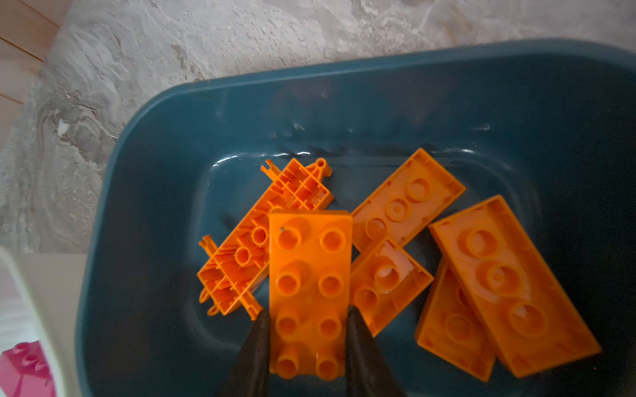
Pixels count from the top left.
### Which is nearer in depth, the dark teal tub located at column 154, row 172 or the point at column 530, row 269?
point at column 530, row 269

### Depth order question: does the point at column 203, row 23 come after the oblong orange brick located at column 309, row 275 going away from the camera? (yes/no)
yes

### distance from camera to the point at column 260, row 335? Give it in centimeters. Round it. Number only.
8

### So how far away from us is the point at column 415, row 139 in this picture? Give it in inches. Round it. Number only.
5

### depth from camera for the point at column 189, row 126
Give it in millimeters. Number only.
142

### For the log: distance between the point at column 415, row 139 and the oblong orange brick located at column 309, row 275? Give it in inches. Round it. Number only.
4

